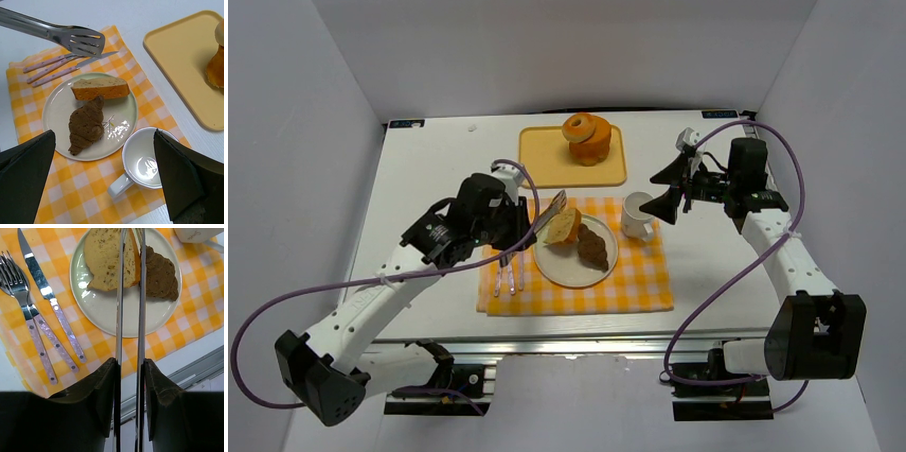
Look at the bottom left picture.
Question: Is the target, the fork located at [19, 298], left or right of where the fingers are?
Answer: Left for the fork located at [19, 298].

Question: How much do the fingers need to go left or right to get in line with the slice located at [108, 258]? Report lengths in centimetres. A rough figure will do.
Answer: Probably 4 cm left.

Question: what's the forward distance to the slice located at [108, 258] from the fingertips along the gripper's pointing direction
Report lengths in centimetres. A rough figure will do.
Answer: Something like 19 cm.

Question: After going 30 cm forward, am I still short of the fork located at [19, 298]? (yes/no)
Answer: No

